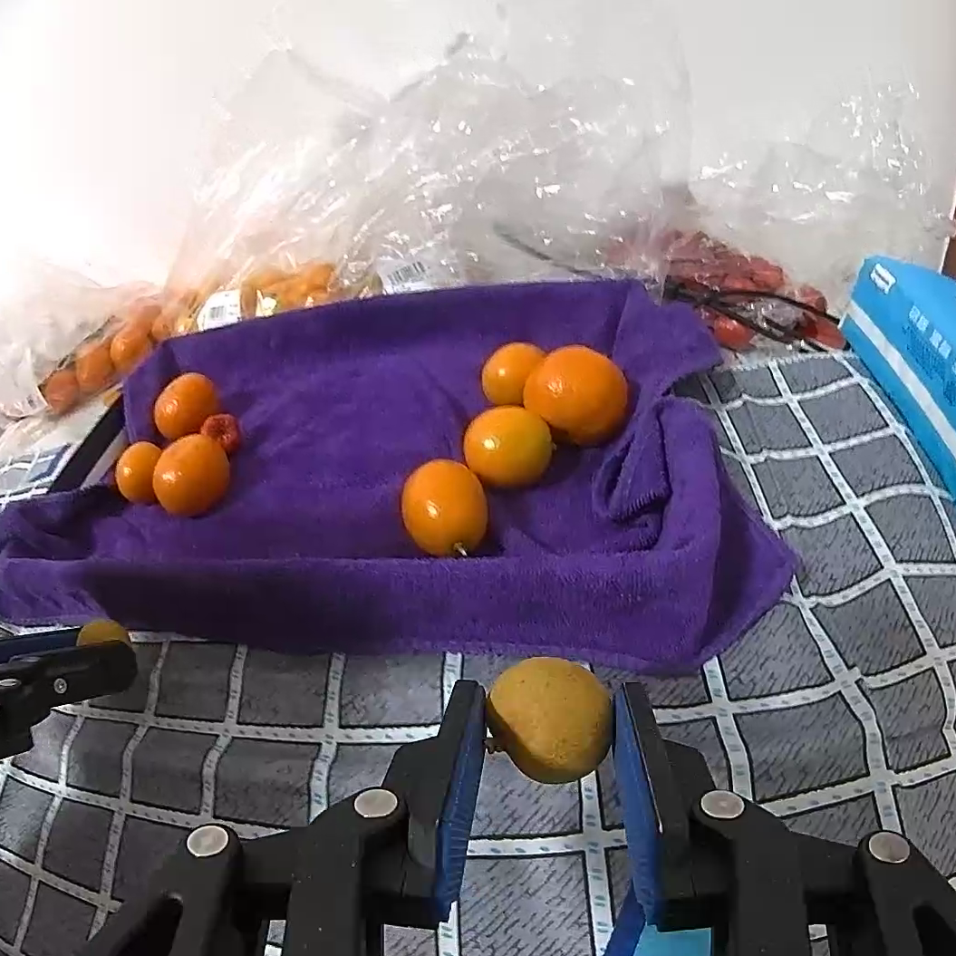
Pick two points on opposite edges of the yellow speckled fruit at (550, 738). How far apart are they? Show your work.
True size ≈ 2.6 cm
Edge pixels: (550, 657), (550, 783)
Apparent size = 783 - 657 = 126 px
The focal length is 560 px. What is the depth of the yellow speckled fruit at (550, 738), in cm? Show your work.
Distance = focal length · true size / apparent size = 560 · 2.6 / 126 = 11.6 cm
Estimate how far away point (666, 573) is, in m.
0.156
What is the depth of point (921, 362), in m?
0.210
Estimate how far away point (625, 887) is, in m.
0.129
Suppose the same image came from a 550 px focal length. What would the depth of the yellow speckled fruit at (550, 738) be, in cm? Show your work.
Distance = focal length · true size / apparent size = 550 · 2.6 / 126 = 11.3 cm
